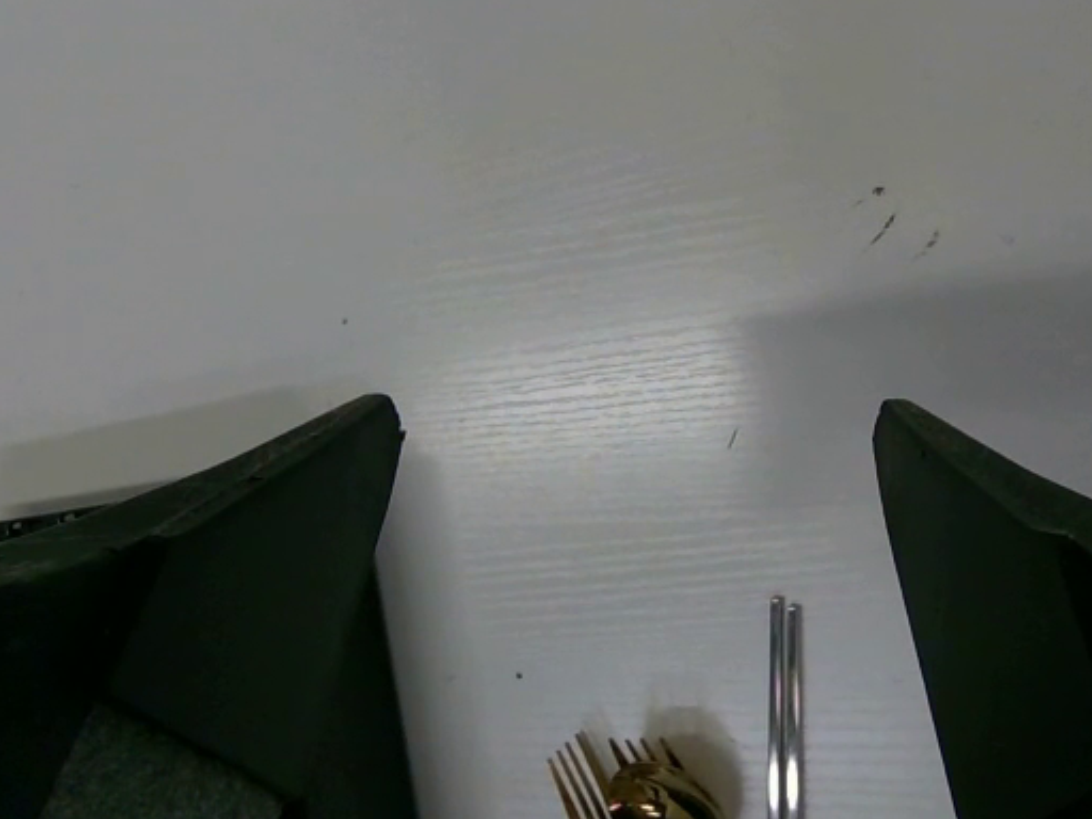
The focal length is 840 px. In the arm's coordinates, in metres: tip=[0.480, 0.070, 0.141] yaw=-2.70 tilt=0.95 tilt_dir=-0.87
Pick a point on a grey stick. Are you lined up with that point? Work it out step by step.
Grey stick: at (777, 719)
Where the gripper would land, going straight down: (780, 381)
Gap right in the image ~ -0.001 m
Gap up in the image ~ -0.108 m
Image right, in the arm's axes = (cos(yaw), sin(yaw)) = (cos(-2.70), sin(-2.70)) = (-0.904, -0.427)
Image up, in the arm's axes = (-sin(yaw), cos(yaw)) = (0.427, -0.904)
Move = gap right * image right + gap up * image up = -0.001 * (-0.904, -0.427) + (-0.108) * (0.427, -0.904) = (-0.045, 0.098) m
New position = tip + move = (0.480, 0.070) + (-0.045, 0.098) = (0.435, 0.168) m
Distance to move = sqrt((-0.045)**2 + 0.098**2) = 0.108 m
Lined up (within 0.02 m)? 0.108 >= 0.02, so no
